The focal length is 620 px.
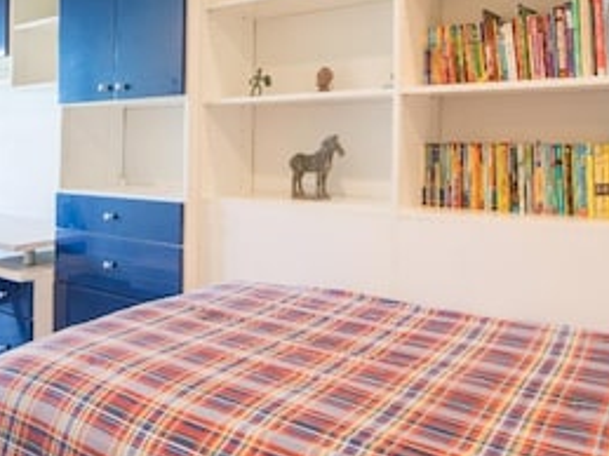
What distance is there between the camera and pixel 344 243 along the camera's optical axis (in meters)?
2.06

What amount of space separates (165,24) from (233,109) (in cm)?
43

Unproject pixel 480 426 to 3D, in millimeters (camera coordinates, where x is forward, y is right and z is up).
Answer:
(1043, 268, -298)

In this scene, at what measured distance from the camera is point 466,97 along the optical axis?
204 cm

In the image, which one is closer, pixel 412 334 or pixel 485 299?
pixel 412 334

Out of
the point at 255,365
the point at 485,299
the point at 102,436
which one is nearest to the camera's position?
the point at 102,436

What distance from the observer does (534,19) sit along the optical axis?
5.70 feet

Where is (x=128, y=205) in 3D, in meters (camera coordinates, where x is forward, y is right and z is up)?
(2.49, -0.72, 0.10)

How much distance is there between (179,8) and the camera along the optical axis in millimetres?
2255

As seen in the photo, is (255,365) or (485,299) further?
(485,299)

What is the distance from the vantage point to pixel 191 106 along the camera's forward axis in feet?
7.54

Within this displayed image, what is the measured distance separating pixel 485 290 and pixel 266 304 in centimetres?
61

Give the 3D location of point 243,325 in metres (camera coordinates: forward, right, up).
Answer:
(1.54, -0.15, -0.22)

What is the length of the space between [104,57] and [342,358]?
1.79 meters

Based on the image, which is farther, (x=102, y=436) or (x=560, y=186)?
(x=560, y=186)

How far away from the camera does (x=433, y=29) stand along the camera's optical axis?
194 centimetres

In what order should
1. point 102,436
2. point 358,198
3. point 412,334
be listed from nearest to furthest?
point 102,436 → point 412,334 → point 358,198

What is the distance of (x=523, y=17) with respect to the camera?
176 centimetres

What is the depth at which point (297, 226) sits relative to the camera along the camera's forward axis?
7.09ft

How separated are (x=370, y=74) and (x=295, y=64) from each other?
1.14 feet

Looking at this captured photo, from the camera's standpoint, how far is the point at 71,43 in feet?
8.63

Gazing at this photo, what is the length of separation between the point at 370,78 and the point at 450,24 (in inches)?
13.8

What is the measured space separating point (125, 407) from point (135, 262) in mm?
1445
